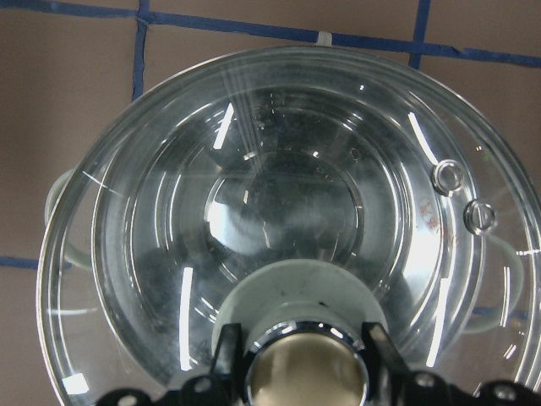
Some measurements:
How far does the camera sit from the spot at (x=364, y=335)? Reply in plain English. The camera is separated from the spot at (x=364, y=335) by 150 mm.
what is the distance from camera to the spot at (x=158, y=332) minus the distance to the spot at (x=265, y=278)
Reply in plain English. From the camera, the spot at (x=158, y=332) is more distant than the spot at (x=265, y=278) by 75 mm.
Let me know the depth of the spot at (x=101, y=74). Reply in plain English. The spot at (x=101, y=74) sits 350 mm from the camera.
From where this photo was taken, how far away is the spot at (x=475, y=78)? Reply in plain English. From the lens, the spot at (x=475, y=78) is about 349 mm away.
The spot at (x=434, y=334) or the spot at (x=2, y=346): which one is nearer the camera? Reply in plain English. Of the spot at (x=2, y=346) and the spot at (x=434, y=334), the one nearer the lens is the spot at (x=434, y=334).
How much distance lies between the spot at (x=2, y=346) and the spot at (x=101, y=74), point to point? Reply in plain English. The straight-line distance between the spot at (x=2, y=346) and the spot at (x=101, y=74) is 291 mm.
